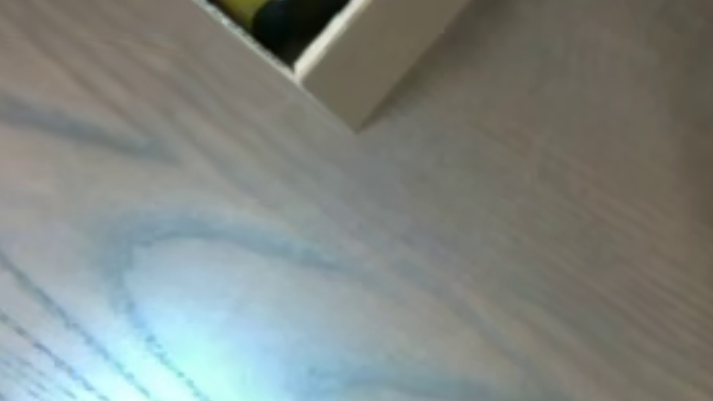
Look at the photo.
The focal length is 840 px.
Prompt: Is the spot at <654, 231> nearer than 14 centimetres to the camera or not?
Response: no

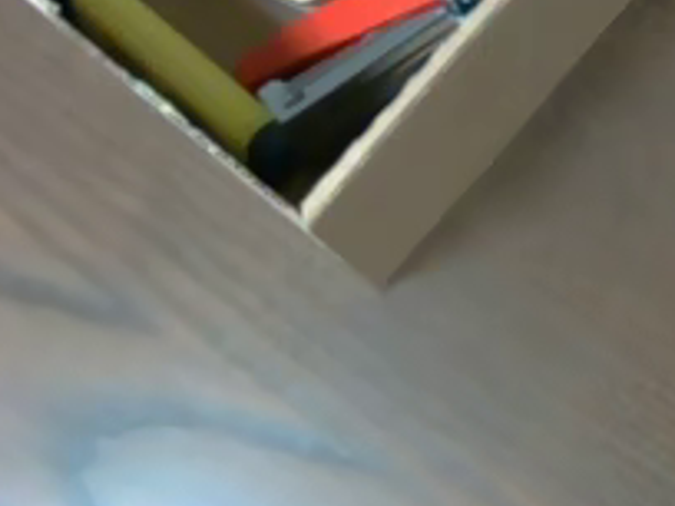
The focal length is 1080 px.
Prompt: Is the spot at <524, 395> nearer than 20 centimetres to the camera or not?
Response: no

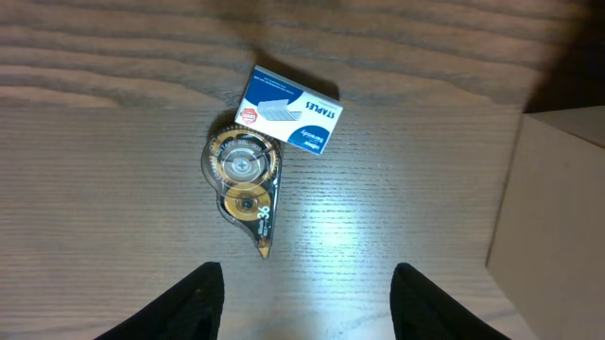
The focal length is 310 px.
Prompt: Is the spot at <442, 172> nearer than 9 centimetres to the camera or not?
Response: no

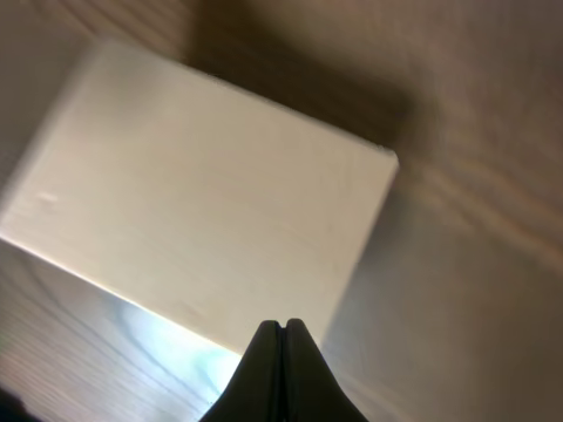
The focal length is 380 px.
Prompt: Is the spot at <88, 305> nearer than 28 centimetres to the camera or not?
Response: no

